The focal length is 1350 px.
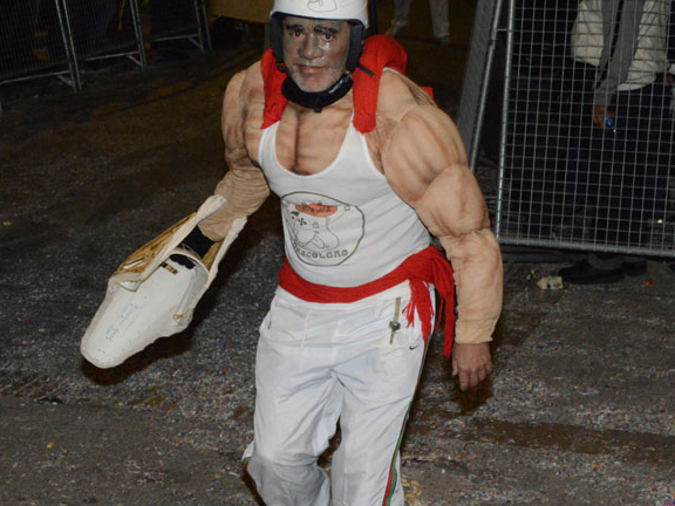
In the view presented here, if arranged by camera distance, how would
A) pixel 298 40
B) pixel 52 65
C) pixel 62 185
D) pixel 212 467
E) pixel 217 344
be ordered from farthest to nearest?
pixel 52 65
pixel 62 185
pixel 217 344
pixel 212 467
pixel 298 40

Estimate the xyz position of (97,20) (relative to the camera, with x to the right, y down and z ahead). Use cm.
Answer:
(-238, -230, 1349)

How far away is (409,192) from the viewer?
157 inches

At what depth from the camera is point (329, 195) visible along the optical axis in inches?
160

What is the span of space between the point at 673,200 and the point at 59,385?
3525mm

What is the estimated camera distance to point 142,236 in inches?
344

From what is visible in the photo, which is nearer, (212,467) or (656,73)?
(212,467)

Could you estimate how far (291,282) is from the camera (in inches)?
170

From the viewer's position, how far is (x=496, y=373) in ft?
21.2

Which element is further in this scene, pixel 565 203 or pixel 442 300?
pixel 565 203

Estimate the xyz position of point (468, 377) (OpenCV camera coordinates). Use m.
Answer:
(0.40, 0.38, 4.15)

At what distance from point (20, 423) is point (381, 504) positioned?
2.41 metres

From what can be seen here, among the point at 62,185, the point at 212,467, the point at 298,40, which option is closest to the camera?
the point at 298,40

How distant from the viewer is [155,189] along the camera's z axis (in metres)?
9.72

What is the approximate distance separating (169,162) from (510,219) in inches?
143

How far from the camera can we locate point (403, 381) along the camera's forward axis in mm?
4131

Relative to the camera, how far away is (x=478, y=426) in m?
5.90

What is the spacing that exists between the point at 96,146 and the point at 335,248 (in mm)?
7156

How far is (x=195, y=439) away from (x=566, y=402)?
1677mm

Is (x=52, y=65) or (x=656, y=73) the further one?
(x=52, y=65)

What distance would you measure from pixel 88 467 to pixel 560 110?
3385 millimetres

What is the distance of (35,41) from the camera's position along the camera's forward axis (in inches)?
506

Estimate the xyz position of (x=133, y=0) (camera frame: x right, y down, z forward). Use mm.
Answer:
(-2043, -2520, 13603)
